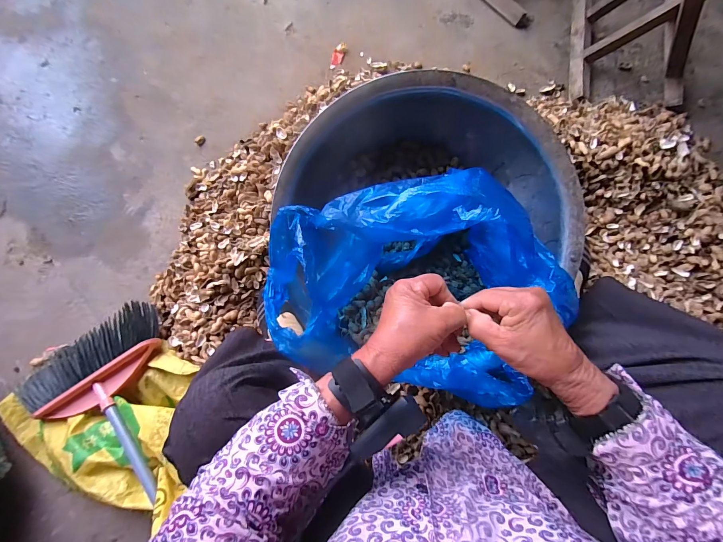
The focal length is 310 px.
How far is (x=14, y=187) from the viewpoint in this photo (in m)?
0.76

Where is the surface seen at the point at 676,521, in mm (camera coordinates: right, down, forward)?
(237, 188, 236)

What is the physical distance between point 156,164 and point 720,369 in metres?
1.00

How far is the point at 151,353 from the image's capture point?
25.82 inches

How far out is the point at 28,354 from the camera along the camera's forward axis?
786 mm

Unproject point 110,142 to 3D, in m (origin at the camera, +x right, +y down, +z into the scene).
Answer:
(-0.610, -0.312, 0.762)

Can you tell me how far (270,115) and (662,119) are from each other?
2.755 feet

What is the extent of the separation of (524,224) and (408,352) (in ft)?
0.87

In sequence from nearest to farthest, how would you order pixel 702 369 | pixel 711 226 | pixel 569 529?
1. pixel 569 529
2. pixel 702 369
3. pixel 711 226

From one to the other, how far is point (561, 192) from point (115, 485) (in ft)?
3.10

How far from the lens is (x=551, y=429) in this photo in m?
0.28

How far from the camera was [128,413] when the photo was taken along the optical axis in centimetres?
60.5

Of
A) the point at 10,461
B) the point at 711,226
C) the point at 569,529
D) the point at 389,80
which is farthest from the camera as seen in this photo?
the point at 10,461

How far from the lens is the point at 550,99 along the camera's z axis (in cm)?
70.1

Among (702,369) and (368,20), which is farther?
(368,20)

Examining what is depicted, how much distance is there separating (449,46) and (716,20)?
604 millimetres

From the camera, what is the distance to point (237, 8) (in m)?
0.76

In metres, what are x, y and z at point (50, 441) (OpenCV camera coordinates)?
(-0.656, 0.361, 0.662)

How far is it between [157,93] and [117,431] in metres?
0.76

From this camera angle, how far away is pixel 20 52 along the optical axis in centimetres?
75.2

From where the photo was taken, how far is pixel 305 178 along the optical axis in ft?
1.61

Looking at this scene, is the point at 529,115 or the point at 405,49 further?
the point at 405,49

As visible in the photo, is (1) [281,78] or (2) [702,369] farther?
(1) [281,78]
